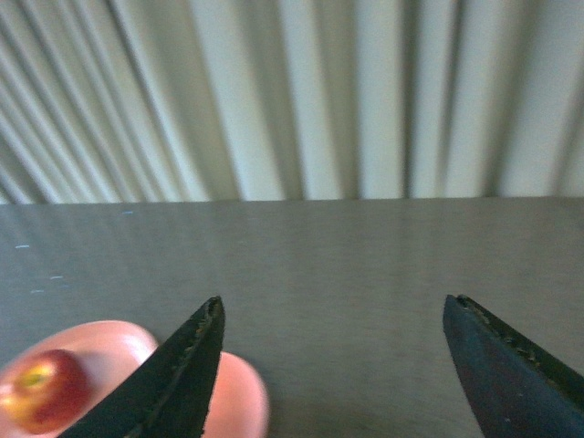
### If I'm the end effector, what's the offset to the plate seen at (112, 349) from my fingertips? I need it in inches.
Left 8.9 in, down 11.0 in and forward 8.8 in.

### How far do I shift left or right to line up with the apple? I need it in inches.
Left 9.4 in.

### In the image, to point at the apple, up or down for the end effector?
Down.

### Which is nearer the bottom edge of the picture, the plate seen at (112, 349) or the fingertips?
The plate seen at (112, 349).

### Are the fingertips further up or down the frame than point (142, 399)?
Up.

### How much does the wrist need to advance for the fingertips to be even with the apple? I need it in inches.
Approx. 5.3 in.

